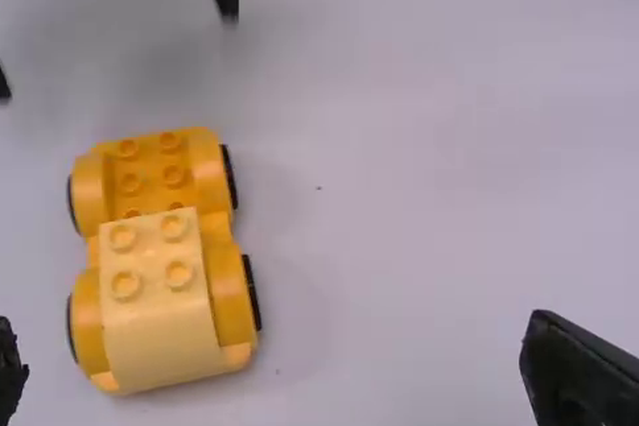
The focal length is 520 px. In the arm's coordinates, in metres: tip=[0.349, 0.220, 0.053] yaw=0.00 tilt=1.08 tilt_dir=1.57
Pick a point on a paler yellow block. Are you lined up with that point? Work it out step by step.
Paler yellow block: at (159, 307)
Where the gripper would land if lowered vertically: (274, 422)
Offset right in the image ≈ -0.033 m
Offset up in the image ≈ 0.025 m
Image right, in the arm's axes = (cos(yaw), sin(yaw)) = (cos(0.00), sin(0.00)) = (1.000, 0.000)
Image up, in the arm's axes = (-sin(yaw), cos(yaw)) = (0.000, 1.000)
Move = offset right × image right + offset up × image up = -0.033 × (1.000, 0.000) + 0.025 × (0.000, 1.000) = (-0.033, 0.025) m
Goal = tip + move = (0.349, 0.220) + (-0.033, 0.025) = (0.316, 0.245) m
Distance to move = √((-0.033)² + 0.025²) = 0.041 m
Lined up (within 0.02 m)? 0.041 ≥ 0.02, so no
